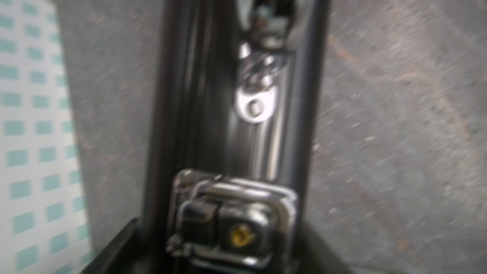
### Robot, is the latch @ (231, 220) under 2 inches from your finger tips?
Yes.

